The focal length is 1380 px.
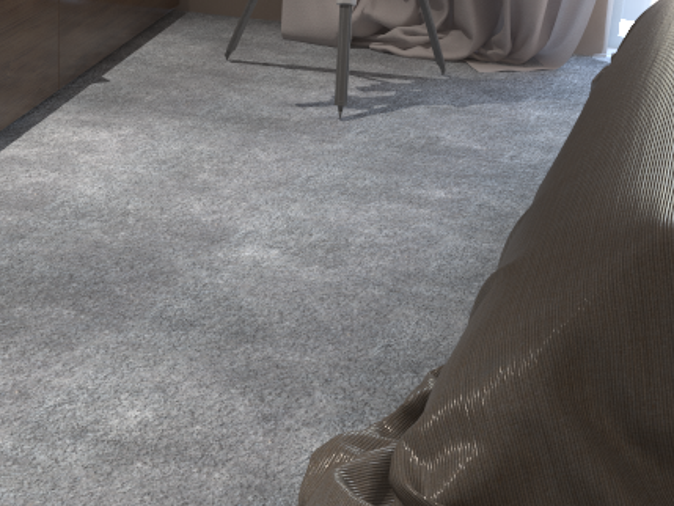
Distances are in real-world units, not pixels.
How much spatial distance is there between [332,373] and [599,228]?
36.8 inches

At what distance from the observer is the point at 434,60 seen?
410cm

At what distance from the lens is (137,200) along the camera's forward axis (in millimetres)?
2781

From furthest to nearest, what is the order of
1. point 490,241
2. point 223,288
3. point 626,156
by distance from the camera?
point 490,241
point 223,288
point 626,156

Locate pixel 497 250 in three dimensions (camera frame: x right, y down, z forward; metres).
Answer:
(0.31, 0.00, 2.65)

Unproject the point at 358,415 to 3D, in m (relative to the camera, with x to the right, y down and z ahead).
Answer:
(0.03, 0.23, 2.00)

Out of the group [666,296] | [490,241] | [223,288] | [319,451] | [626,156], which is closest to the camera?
[666,296]

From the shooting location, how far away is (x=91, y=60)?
3.65m

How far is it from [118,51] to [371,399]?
6.99 ft

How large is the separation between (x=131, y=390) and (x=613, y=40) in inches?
106

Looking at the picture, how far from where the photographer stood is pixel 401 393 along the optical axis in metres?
2.07

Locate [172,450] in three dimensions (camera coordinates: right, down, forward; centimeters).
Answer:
(-22, 26, 188)

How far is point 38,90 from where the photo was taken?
10.8 feet

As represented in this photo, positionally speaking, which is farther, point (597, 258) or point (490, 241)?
point (490, 241)

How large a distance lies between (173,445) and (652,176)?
0.85m

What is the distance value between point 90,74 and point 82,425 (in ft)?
6.19

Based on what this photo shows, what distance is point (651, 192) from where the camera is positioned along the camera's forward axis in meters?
1.27

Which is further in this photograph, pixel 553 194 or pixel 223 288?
pixel 223 288

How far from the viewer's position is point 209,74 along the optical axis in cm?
374

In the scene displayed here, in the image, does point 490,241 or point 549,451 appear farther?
point 490,241

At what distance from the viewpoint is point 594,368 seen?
3.79 ft

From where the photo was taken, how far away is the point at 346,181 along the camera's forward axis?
2.98 m

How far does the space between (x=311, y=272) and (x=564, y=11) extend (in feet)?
6.37
